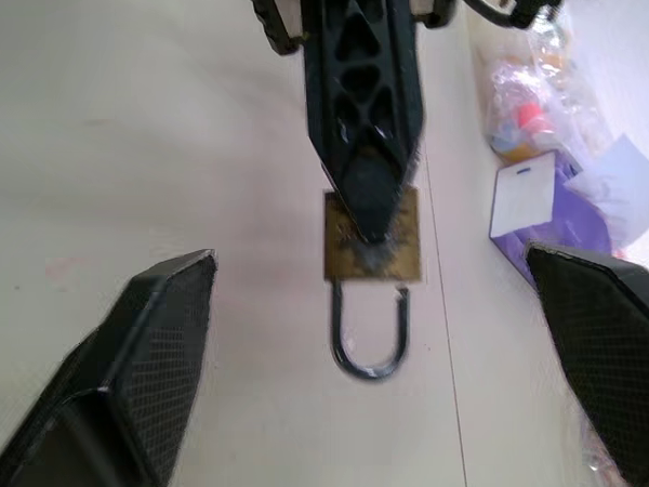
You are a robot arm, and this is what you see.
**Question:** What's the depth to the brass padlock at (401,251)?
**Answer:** Roughly 10.9 centimeters.

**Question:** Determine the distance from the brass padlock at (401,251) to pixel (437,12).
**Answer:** Close to 7.5 centimeters.

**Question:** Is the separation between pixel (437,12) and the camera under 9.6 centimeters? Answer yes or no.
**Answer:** No

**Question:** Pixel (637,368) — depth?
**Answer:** That's 6.6 centimeters.

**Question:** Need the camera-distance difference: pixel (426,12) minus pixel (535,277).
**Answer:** 2.8 centimeters more distance.

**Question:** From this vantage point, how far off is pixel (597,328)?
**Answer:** Depth: 7.5 centimeters.

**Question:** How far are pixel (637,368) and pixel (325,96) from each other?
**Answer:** ~8.1 centimeters

